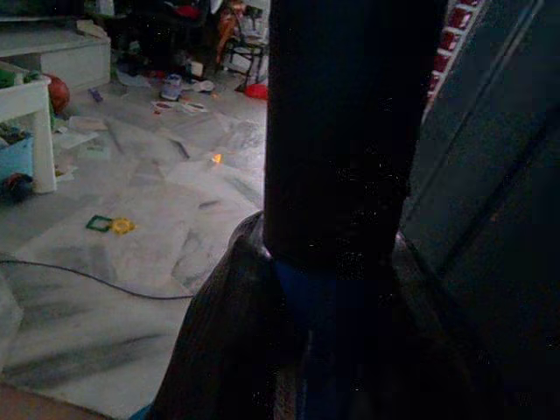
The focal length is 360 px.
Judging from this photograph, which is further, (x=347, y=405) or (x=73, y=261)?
(x=73, y=261)

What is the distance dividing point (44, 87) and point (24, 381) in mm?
822

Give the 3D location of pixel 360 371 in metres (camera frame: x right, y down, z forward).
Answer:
(0.014, 0.029, 0.062)

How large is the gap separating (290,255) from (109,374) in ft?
3.08

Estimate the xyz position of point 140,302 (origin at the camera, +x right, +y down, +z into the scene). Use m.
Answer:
(-0.392, 0.271, 0.996)

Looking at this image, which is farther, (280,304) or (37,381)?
(37,381)

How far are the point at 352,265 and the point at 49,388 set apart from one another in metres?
0.96

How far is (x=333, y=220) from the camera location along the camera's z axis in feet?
0.20

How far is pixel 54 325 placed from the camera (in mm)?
878

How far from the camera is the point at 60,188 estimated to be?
1303mm

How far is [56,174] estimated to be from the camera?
134.8cm

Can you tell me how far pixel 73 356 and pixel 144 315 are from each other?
18.5 cm

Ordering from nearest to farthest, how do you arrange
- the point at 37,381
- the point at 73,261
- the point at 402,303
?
the point at 402,303
the point at 37,381
the point at 73,261

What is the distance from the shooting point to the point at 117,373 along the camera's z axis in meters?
0.83

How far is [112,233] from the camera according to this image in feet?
3.90

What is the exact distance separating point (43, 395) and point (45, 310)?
0.22m

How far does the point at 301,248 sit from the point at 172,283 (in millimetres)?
1094

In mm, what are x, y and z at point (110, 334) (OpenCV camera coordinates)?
(-429, 326, 898)

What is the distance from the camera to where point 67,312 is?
914 millimetres

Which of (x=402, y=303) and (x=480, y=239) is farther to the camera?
(x=480, y=239)

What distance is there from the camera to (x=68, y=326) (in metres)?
0.89

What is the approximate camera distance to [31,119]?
3.644 feet

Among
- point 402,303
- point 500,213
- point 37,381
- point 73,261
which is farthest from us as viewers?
point 73,261
